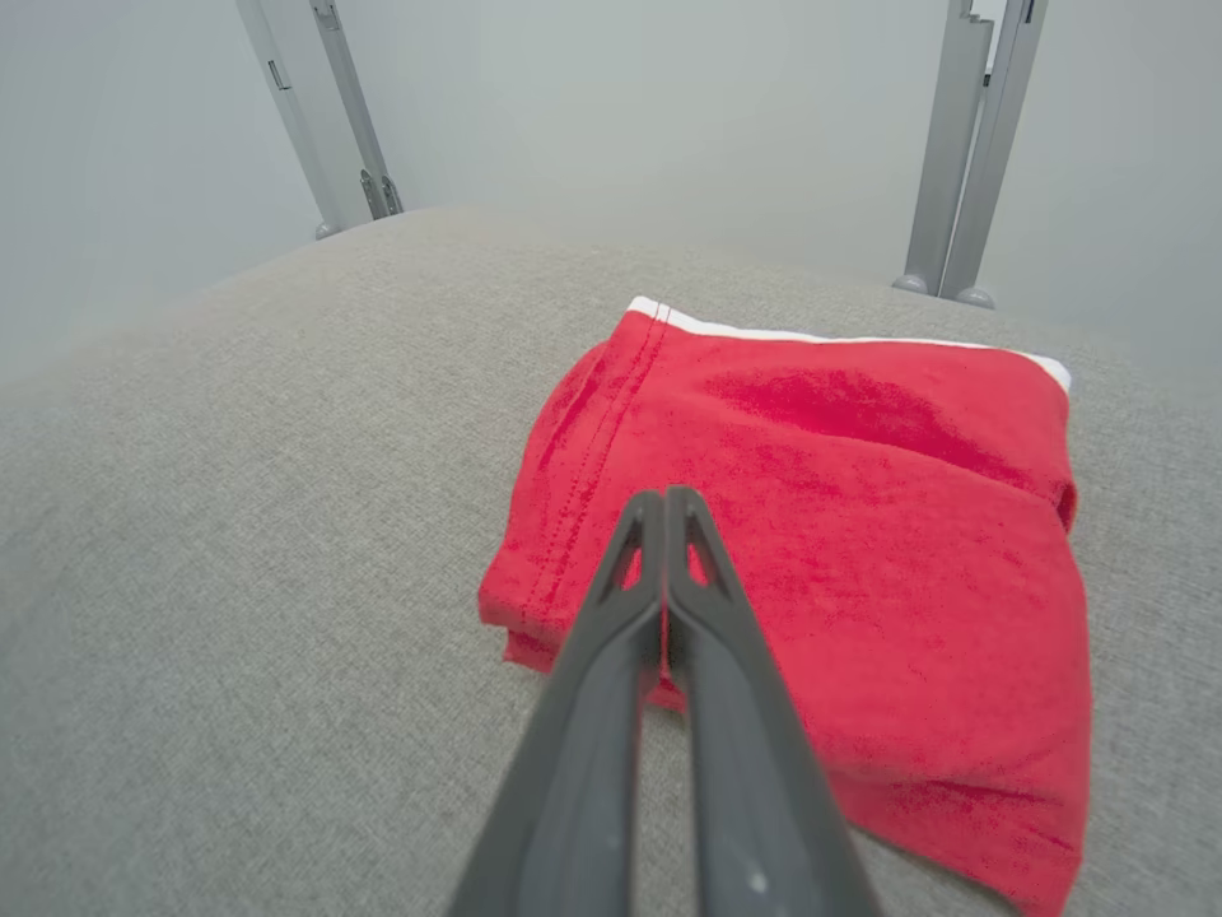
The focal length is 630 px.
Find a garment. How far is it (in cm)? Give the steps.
Pixel: (871, 450)
Edge pixels: (550, 396), (1087, 660)
Size in pixels = √((1087 − 550)² + (660 − 396)²) = 598 px
Actual size ≈ 15.7 cm
Distance = focal length × actual size ÷ size in pixels = 630 × 15.7 ÷ 598 = 16.5 cm
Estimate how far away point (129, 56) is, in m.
0.703
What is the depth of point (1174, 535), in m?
0.199
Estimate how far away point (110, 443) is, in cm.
32.4
